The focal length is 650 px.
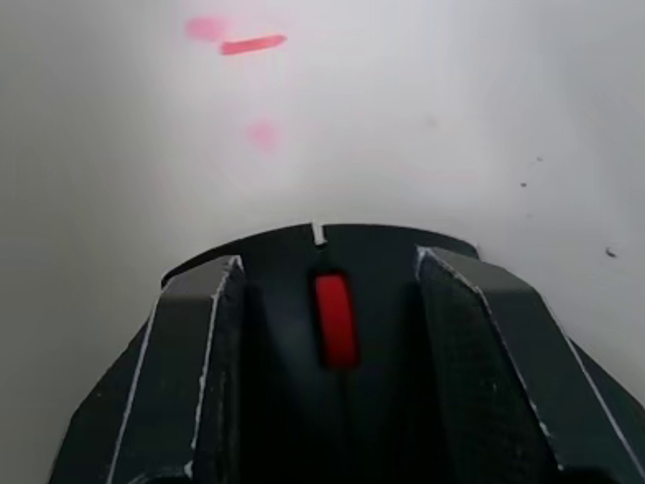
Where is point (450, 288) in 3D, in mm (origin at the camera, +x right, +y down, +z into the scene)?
(17, 6, 87)

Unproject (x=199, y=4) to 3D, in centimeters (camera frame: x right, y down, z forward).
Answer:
(-2.7, -5.3, 14.0)

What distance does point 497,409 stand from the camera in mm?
68

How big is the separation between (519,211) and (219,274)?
0.218ft

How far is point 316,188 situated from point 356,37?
37mm

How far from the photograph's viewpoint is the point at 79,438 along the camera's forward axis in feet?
0.196

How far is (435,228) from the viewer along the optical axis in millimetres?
124

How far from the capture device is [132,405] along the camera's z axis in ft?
0.204

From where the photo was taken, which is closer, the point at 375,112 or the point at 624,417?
the point at 624,417

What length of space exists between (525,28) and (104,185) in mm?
95

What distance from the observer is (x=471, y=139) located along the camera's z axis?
0.435 feet

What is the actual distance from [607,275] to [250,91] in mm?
79

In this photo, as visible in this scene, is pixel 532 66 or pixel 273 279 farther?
pixel 532 66

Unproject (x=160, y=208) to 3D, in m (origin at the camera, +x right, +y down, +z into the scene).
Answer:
(-0.032, -0.007, 0.125)

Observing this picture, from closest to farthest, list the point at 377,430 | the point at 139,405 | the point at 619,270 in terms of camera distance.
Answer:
the point at 139,405
the point at 377,430
the point at 619,270

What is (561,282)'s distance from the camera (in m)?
0.123

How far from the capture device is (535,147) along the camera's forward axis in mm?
133

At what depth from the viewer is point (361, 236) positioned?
111mm

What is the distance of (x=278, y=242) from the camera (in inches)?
4.32

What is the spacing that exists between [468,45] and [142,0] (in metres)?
0.072

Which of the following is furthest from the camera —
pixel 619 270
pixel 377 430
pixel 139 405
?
pixel 619 270

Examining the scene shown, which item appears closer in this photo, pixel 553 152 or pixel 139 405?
pixel 139 405

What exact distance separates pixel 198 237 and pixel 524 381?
0.073 meters
